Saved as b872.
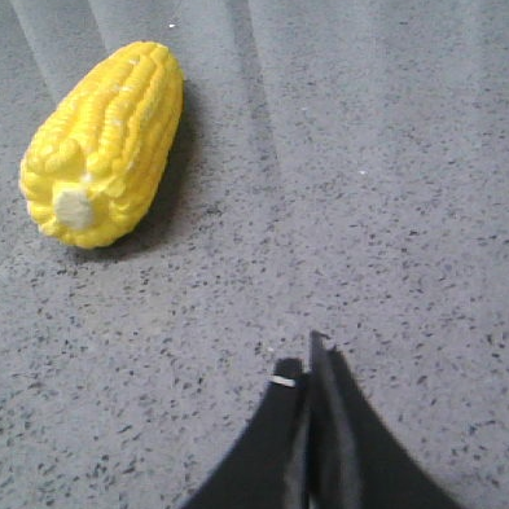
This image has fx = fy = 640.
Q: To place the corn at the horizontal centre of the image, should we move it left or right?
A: right
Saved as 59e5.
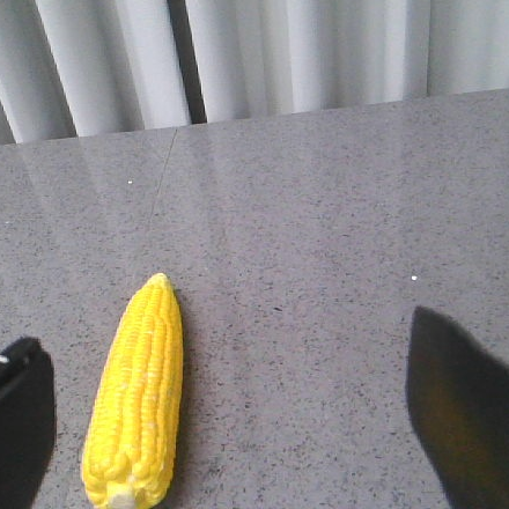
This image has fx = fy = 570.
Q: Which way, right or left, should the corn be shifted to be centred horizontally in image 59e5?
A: right
